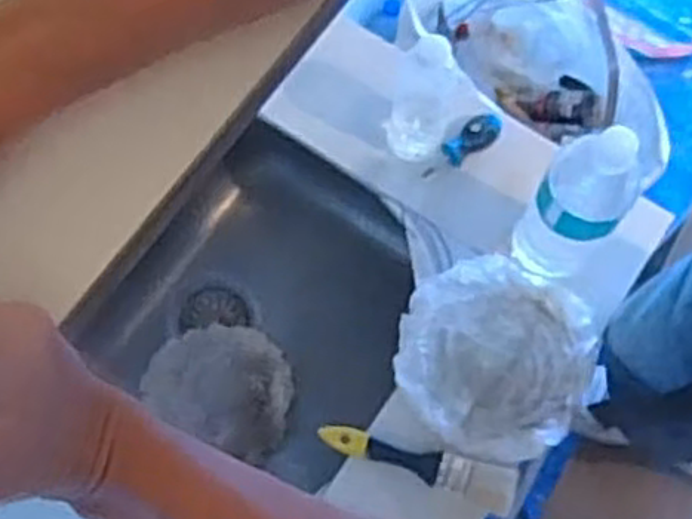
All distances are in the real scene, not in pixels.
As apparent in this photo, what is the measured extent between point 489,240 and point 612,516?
2.706 ft

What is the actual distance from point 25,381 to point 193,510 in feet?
0.260

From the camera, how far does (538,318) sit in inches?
38.94

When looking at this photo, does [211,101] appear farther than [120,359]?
No

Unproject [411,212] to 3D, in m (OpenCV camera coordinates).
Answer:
(0.067, -0.048, 1.024)

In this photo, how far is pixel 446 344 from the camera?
38.42 inches

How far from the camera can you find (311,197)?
123.5 centimetres

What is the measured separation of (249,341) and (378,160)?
329 millimetres

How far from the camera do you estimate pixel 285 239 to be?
1.246 meters

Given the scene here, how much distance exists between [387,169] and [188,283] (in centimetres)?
32.7

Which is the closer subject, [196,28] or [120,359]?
[196,28]

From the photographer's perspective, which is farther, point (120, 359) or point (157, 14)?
point (120, 359)

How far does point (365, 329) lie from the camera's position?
4.154 ft

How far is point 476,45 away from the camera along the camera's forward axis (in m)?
1.469

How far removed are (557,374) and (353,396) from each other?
361 mm

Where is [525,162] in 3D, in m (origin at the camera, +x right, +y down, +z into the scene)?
(0.184, -0.100, 1.032)

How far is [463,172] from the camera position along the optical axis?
3.392 feet

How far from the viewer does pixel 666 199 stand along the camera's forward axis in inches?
81.02

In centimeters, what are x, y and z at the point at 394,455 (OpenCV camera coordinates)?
(4.6, 18.4, 93.7)

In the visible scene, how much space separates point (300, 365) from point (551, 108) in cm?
53.3

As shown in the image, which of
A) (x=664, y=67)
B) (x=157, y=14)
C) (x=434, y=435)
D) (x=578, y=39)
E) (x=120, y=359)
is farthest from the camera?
(x=664, y=67)

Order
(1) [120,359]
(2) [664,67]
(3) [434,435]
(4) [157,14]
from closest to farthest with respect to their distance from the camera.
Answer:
(4) [157,14] → (3) [434,435] → (1) [120,359] → (2) [664,67]

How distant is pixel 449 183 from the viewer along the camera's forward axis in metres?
1.032
